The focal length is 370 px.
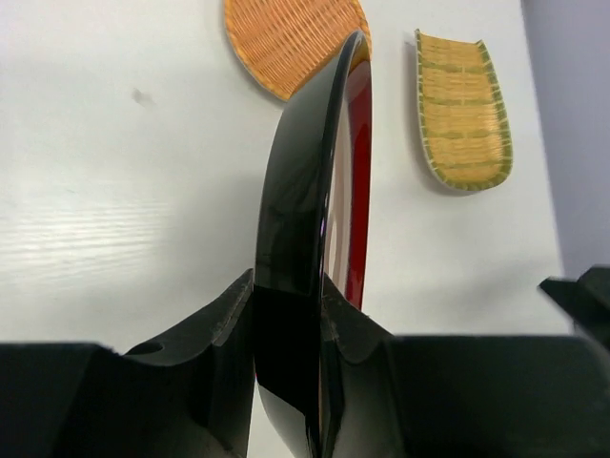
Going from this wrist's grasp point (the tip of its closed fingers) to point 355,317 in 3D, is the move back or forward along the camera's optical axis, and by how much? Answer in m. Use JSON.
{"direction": "back", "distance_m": 0.055}

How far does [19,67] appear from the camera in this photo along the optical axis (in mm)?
303

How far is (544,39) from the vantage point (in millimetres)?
644

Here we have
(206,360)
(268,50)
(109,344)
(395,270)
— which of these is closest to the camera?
(206,360)

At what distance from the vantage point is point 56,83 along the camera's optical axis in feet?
1.027

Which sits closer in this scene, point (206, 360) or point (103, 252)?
point (206, 360)

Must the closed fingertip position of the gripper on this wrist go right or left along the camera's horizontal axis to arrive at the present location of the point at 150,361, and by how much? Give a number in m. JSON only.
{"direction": "left", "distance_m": 0.019}

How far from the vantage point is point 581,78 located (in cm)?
60.4

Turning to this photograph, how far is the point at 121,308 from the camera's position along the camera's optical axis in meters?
0.321

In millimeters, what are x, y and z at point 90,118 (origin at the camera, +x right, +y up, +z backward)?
(-185, 101, -322)

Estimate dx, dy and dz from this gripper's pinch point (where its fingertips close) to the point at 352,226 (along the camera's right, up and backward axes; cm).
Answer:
(4.1, 2.3, -11.5)

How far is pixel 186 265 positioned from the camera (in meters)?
0.348

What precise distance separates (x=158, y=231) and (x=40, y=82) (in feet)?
0.511

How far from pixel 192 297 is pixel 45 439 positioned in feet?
1.085

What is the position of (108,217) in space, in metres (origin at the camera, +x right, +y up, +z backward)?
(-0.168, 0.015, -0.323)

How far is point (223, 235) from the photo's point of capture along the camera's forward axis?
1.199 feet

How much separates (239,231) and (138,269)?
0.327 ft

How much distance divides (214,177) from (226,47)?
139mm

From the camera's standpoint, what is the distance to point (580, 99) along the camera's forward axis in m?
0.610

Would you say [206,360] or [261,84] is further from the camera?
[261,84]

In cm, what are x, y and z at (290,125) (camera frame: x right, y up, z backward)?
(-0.4, 3.6, -12.3)

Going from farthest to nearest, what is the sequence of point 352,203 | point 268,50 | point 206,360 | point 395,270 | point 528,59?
point 528,59 → point 395,270 → point 268,50 → point 352,203 → point 206,360

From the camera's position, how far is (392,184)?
0.462 m

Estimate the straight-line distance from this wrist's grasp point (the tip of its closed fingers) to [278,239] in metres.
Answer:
0.044

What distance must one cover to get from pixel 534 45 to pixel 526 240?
1.139ft

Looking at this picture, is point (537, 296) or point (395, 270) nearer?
point (395, 270)

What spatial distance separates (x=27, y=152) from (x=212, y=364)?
12.77 inches
